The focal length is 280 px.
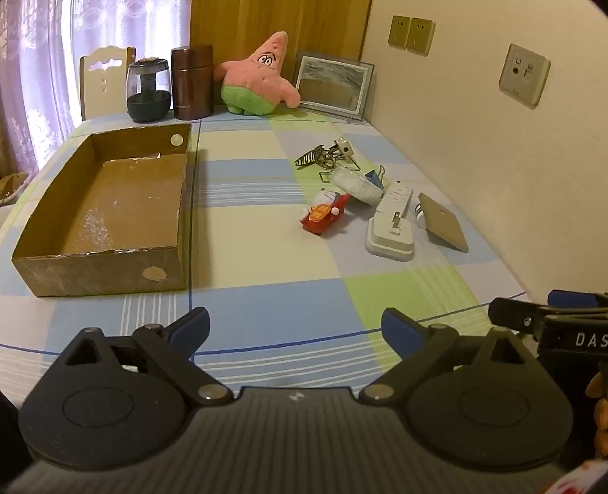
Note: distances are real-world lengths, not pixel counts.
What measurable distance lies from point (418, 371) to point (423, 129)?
603mm

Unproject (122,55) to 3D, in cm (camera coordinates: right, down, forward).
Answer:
(-79.6, -84.6, 90.5)

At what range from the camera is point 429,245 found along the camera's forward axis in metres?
0.386

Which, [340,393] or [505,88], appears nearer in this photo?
[340,393]

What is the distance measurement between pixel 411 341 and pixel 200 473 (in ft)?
0.300

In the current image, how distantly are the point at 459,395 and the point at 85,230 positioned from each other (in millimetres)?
434

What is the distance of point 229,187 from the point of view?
1.423ft

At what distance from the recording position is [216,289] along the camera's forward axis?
0.961 ft

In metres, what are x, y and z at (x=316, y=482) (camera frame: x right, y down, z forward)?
(0.003, 0.041, 0.035)

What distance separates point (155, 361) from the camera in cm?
7.0

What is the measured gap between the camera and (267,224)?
1.244 ft

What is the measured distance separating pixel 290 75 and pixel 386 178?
1.473 feet

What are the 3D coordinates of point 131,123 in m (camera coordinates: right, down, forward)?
(-0.428, -0.304, 0.603)

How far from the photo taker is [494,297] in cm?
32.1

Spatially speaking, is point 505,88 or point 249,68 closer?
point 505,88

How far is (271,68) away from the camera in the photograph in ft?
2.050

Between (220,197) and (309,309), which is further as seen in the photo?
(220,197)

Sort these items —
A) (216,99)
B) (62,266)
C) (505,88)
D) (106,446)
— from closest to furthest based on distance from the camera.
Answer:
(106,446)
(62,266)
(505,88)
(216,99)

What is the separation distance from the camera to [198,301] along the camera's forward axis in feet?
0.911

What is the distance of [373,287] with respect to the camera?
0.319m

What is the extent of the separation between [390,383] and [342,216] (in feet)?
1.177

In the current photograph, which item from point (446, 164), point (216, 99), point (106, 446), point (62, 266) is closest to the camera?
point (106, 446)

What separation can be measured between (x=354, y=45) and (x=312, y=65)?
163 mm
